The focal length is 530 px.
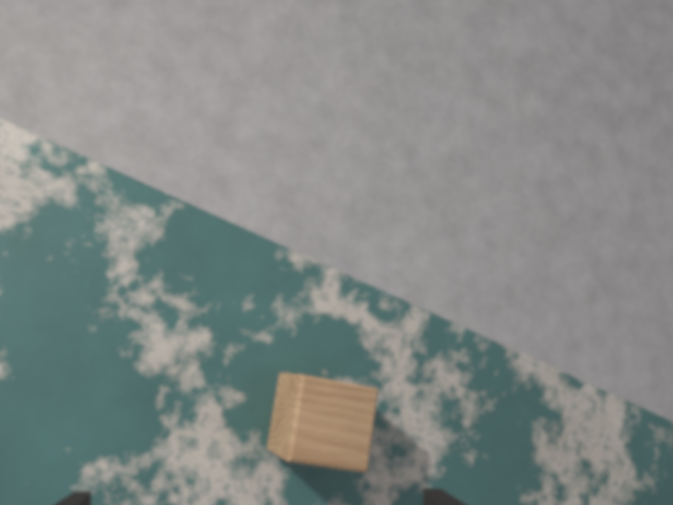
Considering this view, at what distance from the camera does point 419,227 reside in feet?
4.70

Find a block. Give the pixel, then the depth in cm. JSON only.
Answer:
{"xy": [323, 422], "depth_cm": 24.0}

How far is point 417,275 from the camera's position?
1.40m

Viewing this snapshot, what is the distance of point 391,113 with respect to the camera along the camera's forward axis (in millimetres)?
1466

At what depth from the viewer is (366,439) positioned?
246 millimetres

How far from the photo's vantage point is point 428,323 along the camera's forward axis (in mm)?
315

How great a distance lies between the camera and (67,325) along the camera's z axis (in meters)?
0.24
